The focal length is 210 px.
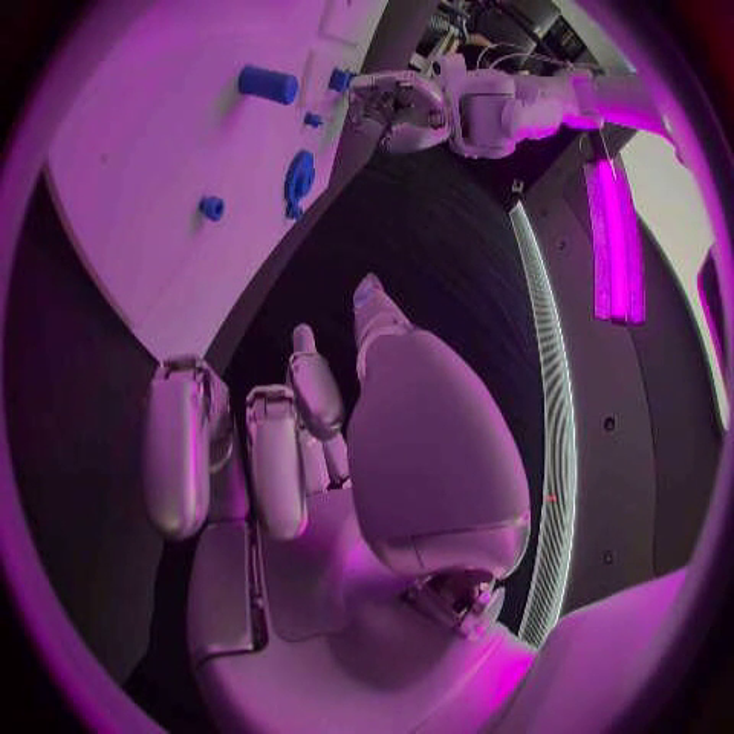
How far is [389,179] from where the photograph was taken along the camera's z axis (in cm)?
104.0

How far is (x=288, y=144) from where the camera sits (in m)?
0.174

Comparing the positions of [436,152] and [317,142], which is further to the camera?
[436,152]

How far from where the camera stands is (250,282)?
277 millimetres

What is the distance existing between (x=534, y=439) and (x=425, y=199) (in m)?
1.365

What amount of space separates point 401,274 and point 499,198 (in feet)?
7.347

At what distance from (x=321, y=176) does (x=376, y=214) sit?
0.679 m

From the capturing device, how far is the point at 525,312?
1.240m

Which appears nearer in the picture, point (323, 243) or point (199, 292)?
point (199, 292)

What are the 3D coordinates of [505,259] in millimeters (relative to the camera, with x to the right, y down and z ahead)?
(1173, -705, 1339)

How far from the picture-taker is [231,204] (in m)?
0.144

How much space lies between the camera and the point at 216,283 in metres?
0.182

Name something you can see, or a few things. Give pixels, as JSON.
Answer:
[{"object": "cylinder", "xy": [268, 84]}, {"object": "board", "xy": [138, 170]}]

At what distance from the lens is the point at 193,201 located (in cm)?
9.8

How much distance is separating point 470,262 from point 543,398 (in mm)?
904

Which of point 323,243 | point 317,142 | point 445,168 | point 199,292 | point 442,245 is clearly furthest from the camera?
point 445,168

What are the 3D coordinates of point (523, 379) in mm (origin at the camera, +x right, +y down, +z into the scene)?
(987, 57, 1018)

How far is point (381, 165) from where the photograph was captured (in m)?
1.068
